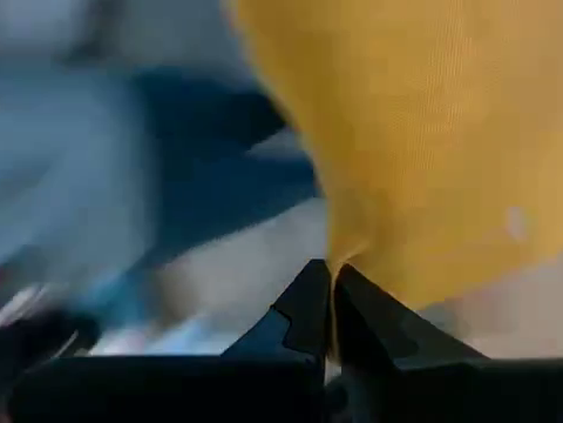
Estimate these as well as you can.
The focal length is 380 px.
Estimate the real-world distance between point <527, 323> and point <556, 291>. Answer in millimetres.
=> 48 mm.
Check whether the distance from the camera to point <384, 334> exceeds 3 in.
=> No.
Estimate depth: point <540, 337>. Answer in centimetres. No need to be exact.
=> 35 cm.
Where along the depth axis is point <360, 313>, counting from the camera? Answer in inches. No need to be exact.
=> 3 in.
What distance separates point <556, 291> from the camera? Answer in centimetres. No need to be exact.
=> 32 cm.
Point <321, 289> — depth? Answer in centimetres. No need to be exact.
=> 8 cm.
